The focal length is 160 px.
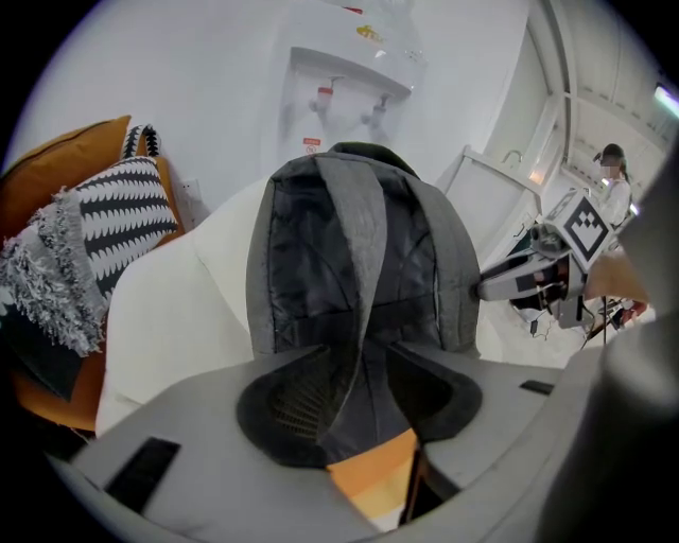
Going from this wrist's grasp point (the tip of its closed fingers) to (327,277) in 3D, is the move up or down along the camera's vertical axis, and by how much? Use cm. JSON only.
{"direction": "up", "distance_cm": 4.0}

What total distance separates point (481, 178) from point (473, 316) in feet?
3.057

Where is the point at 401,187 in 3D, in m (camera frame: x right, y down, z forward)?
(0.075, -0.114, 0.209)

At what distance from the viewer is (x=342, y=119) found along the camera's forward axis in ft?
0.800

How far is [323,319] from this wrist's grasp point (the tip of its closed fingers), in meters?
0.091

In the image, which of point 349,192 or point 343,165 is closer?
point 349,192

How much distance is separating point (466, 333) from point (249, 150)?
2.433ft

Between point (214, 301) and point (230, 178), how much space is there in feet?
1.625

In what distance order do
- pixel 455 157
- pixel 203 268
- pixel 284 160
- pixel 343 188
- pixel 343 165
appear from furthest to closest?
pixel 455 157, pixel 284 160, pixel 203 268, pixel 343 165, pixel 343 188

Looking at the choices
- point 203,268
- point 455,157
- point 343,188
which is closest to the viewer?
point 343,188

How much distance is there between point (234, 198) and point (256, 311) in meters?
0.172

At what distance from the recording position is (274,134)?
0.209 metres

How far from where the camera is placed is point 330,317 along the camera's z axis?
0.195m

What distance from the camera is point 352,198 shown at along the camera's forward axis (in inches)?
4.94

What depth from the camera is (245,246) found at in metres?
0.195

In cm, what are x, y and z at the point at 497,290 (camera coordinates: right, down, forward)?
(18.6, 3.0, 15.8)

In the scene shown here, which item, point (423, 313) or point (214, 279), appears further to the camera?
point (423, 313)

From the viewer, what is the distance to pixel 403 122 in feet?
0.883

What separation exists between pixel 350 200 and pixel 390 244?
0.132m

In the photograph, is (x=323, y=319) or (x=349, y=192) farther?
(x=323, y=319)

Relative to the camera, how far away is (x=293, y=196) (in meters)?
0.157

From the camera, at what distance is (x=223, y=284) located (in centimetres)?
18.9

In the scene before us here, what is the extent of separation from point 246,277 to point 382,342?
0.654 ft

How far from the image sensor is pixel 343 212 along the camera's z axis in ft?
0.375

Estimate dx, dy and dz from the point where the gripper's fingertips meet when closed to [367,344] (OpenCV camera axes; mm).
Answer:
(18, 57, 103)

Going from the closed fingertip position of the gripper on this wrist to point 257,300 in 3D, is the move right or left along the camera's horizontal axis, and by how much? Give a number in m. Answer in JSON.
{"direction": "left", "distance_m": 0.107}

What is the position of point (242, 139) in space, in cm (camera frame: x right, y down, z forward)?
(-33.9, -40.4, 37.0)
